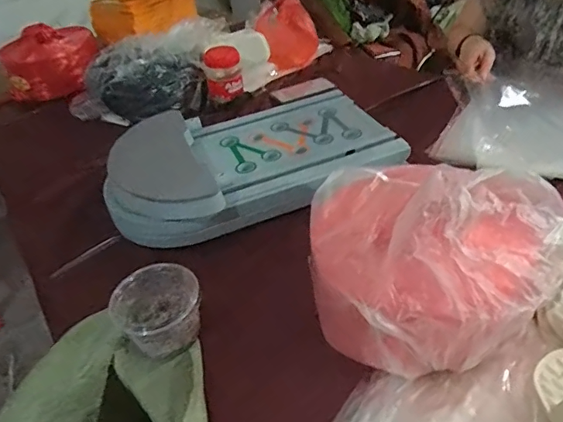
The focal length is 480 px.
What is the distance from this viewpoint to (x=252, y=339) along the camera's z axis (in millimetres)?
673

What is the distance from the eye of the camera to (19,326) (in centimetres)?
141.3

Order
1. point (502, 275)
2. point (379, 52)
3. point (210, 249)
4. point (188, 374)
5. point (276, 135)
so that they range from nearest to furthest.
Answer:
point (502, 275) < point (188, 374) < point (210, 249) < point (276, 135) < point (379, 52)

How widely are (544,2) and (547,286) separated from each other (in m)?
0.754

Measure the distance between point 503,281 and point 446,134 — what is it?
507 mm

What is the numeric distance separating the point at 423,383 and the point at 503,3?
2.907 feet

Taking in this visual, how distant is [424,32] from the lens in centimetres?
186.9

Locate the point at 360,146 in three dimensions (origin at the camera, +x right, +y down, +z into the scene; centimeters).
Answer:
(14.1, -11.5, 85.7)

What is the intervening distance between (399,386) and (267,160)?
0.446 m

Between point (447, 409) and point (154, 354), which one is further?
point (154, 354)

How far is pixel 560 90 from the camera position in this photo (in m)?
1.029

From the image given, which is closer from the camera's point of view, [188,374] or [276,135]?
[188,374]

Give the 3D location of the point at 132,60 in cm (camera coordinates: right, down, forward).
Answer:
(-33.0, -33.4, 107.0)

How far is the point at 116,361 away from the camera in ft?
2.068

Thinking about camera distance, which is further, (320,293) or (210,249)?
(210,249)

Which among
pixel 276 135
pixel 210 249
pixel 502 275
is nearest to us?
pixel 502 275

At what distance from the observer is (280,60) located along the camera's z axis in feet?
4.209

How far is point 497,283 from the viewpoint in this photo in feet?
1.581

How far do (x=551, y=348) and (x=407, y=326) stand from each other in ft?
0.649

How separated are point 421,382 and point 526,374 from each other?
112mm

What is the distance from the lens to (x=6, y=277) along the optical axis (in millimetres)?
1479

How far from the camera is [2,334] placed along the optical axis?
4.620 feet

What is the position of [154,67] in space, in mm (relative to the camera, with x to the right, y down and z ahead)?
(-281, -317, 1065)
